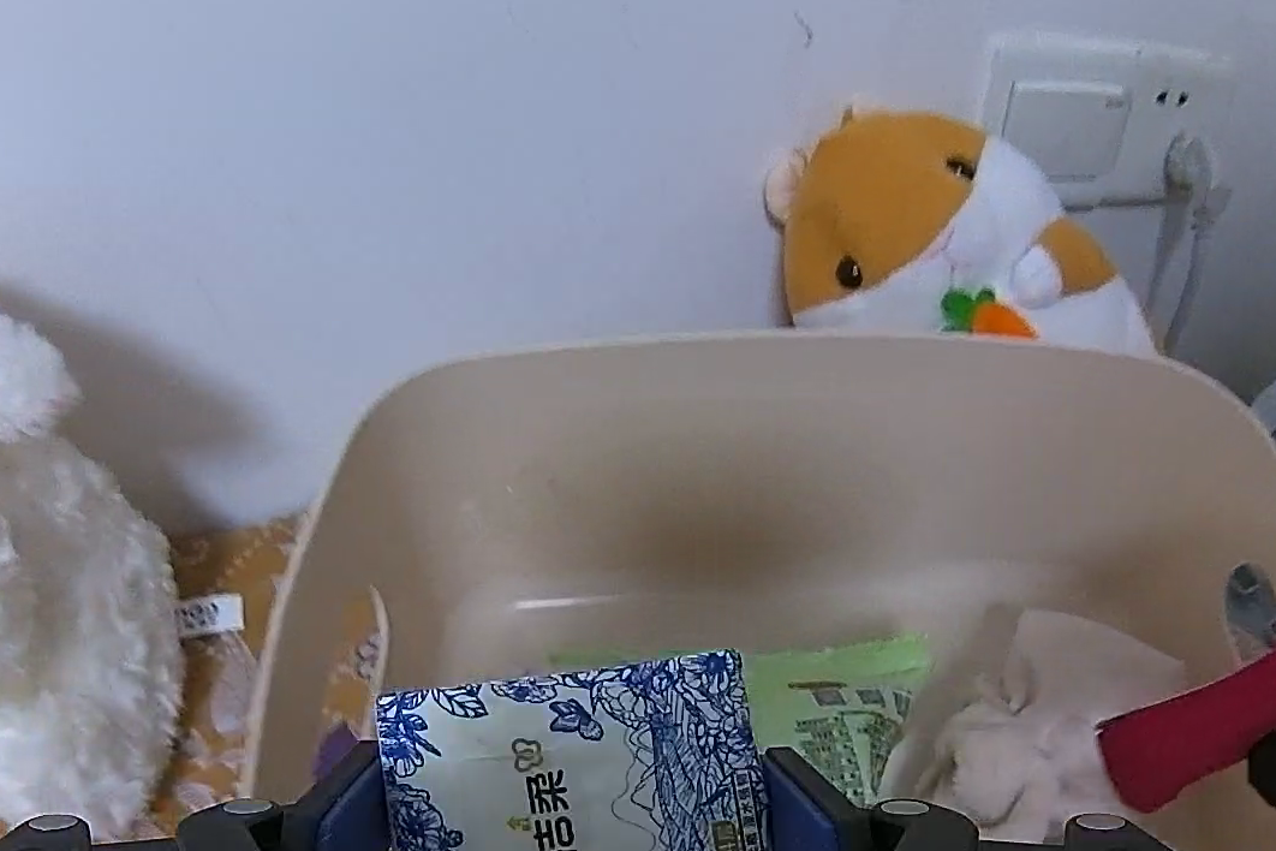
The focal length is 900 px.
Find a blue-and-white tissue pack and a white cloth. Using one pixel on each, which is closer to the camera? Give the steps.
Blue-and-white tissue pack: pixel (591, 802), depth ≈ 13.4 cm
White cloth: pixel (1018, 763), depth ≈ 22.7 cm
Depths: 13.4 < 22.7
Closer to the camera: blue-and-white tissue pack
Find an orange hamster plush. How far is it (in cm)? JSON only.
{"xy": [912, 221], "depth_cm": 27.5}
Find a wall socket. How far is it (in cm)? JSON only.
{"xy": [1098, 113], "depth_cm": 32.5}
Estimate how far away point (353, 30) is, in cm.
24.8
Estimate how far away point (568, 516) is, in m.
0.32
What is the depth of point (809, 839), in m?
0.12
